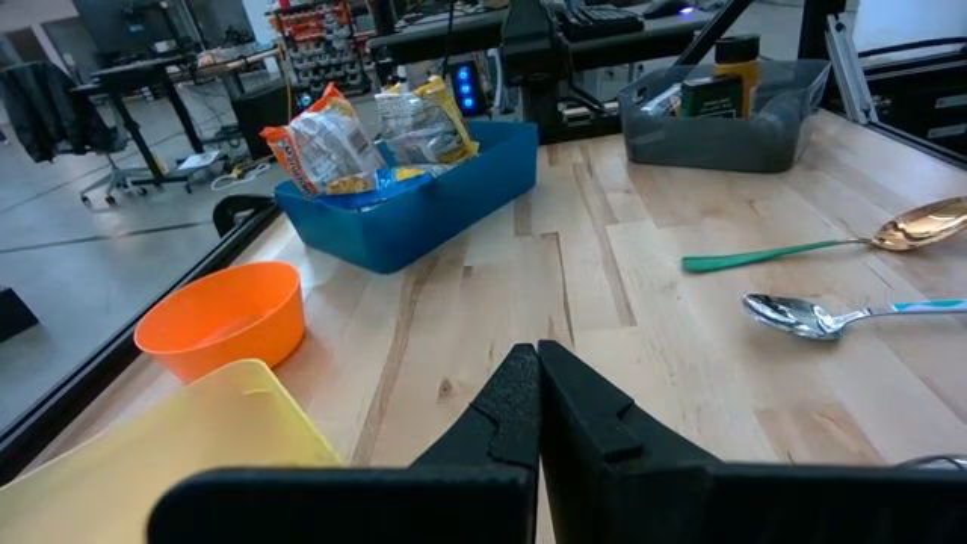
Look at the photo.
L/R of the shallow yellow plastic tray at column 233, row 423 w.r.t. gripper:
left
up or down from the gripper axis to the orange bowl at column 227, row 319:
down
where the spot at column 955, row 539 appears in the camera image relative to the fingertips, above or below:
below
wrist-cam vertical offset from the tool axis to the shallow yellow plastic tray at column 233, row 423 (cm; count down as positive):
+11
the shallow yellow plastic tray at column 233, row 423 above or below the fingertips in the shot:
below
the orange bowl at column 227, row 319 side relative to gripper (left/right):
left
